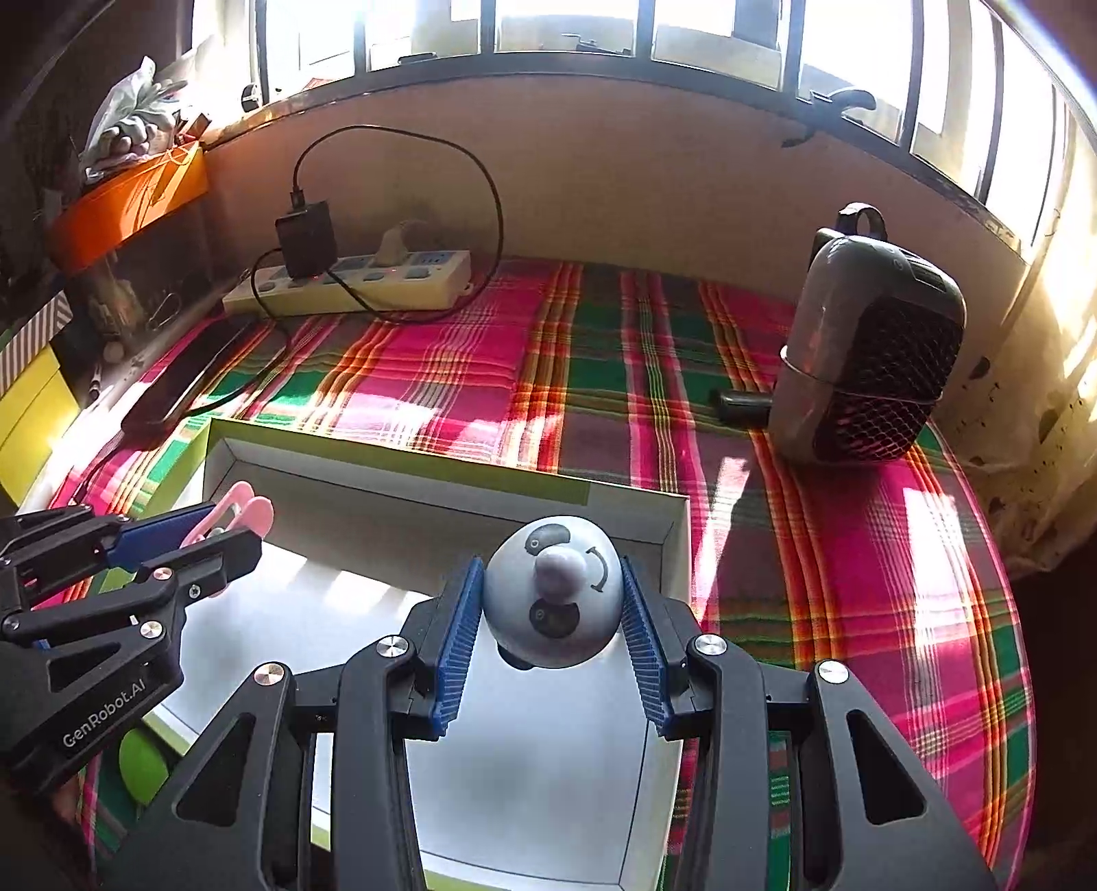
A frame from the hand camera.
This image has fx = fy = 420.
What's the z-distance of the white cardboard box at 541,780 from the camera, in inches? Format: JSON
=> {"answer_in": 4.5}
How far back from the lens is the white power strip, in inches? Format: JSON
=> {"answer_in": 11.9}
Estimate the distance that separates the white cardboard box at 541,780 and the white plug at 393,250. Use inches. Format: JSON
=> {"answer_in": 15.2}
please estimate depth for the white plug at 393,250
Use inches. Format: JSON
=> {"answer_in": 12.8}
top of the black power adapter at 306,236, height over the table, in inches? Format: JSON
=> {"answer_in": 3.7}
